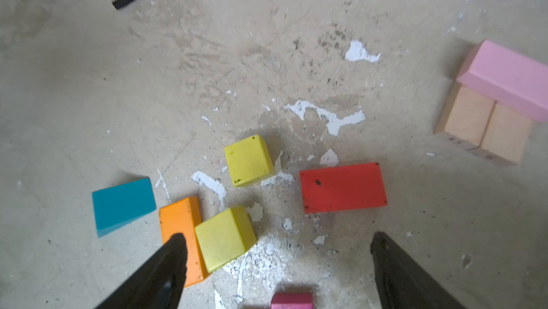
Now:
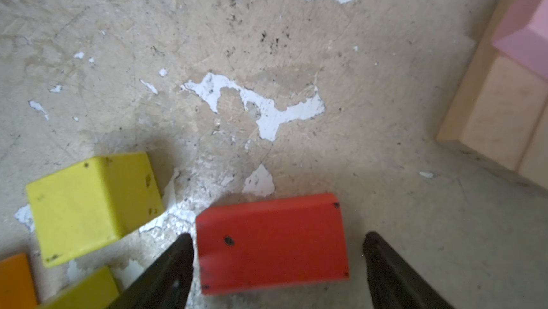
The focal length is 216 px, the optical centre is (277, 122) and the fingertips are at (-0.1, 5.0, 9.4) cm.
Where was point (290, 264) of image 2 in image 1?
[353, 196]
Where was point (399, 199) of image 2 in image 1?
[415, 169]
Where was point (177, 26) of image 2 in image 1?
[281, 76]
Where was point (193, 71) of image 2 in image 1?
[290, 99]
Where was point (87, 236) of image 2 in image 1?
[254, 171]
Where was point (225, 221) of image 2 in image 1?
[316, 172]
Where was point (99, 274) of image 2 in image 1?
[241, 206]
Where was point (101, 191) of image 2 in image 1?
[260, 150]
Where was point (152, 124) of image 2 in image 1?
[268, 127]
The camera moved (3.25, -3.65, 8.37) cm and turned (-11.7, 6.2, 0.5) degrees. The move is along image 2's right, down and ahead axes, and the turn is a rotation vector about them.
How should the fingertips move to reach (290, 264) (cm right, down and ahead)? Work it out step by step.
Same point in image 1: (353, 196)
Lens distortion: small
Without the rotation = (353, 196) rotated by (11.7, -6.2, -0.5) degrees = (325, 147)
Parallax in y = 147 − 264 = -117 px
Pixels from centre = 147 − 122 = 25 px
Depth = (focal length × move down − pixels from centre × move ahead) / parallax = (216 × (-3.65) − 25 × 8.37) / (-117) = (-788.4 − 209.25) / (-117) = -997.65 / (-117) = 8.5 cm
Right of the camera ≈ 0.5 cm
Down from the camera ≈ 5.2 cm
From the fingertips = (right, down, depth) − fingertips = (0.5, 5.2, 8.5) − (-0.1, 5.0, 9.4) = (0.6, 0.2, -0.9) cm
Between the fingers? yes
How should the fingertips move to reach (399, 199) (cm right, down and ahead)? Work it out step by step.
Same point in image 1: (415, 169)
Lens distortion: small
Without the rotation = (415, 169) rotated by (11.7, -6.2, -0.5) degrees = (382, 122)
Parallax in y = 122 − 199 = -77 px
Pixels from centre = 122 − 122 = 0 px
Depth = (focal length × move down − pixels from centre × move ahead) / parallax = (216 × (-3.65) − 0 × 8.37) / (-77) = (-788.4 − 0) / (-77) = -788.4 / (-77) = 10.2 cm
Right of the camera ≈ 5.7 cm
Down from the camera ≈ 3.4 cm
From the fingertips = (right, down, depth) − fingertips = (5.7, 3.4, 10.2) − (-0.1, 5.0, 9.4) = (5.8, -1.6, 0.8) cm
Between the fingers? no
